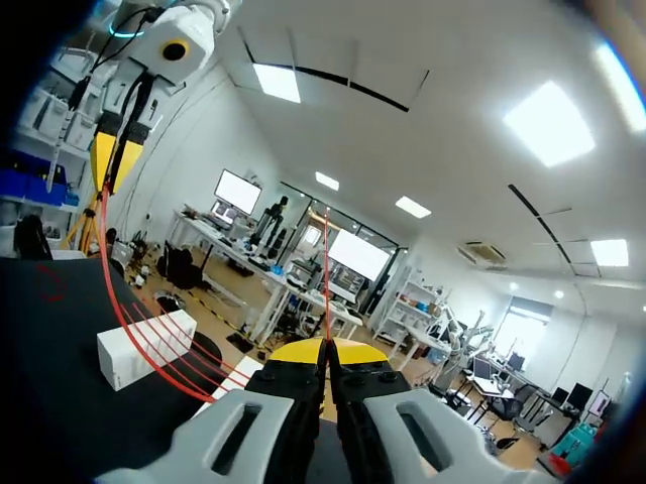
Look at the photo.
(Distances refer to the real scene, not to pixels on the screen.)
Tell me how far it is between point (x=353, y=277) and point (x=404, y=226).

9.9 ft

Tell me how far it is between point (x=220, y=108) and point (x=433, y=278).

17.5 ft

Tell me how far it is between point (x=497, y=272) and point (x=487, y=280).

3.4 ft

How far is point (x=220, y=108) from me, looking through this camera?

7.5 ft

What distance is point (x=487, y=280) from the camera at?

13.9 ft

